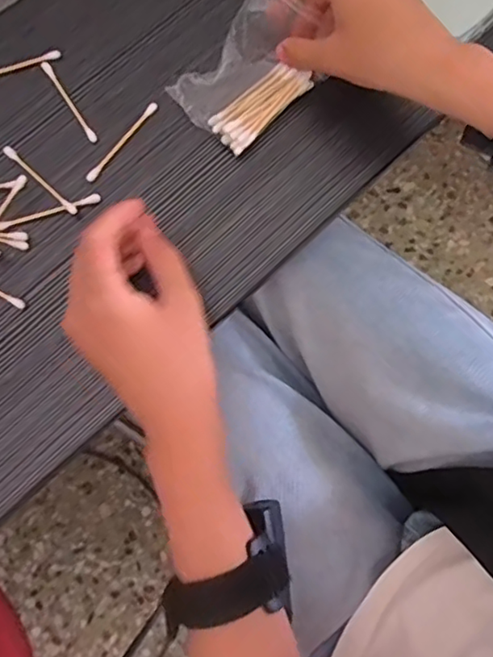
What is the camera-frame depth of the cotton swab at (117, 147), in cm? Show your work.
Edges: (156, 102), (87, 182)
Actual size parallel to the image plane ≈ 7.1 cm
Size in the image = √((156 - 87)² + (182 - 102)²) = 106 px
Focal length ≈ 570 px
Depth = focal length · actual size / size in the image = 570 · 7.1 / 106 = 38.2 cm
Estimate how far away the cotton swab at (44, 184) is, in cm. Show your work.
Edges: (3, 147), (76, 214)
Actual size parallel to the image plane ≈ 6.5 cm
Size in the image = √((76 - 3)² + (214 - 147)²) = 99 px
Depth = focal length · actual size / size in the image = 570 · 6.5 / 99 = 37.4 cm
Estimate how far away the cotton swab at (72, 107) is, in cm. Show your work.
Edges: (43, 62), (96, 142)
Actual size parallel to the image plane ≈ 6.6 cm
Size in the image = √((96 - 43)² + (142 - 62)²) = 96 px
Depth = focal length · actual size / size in the image = 570 · 6.6 / 96 = 39.2 cm
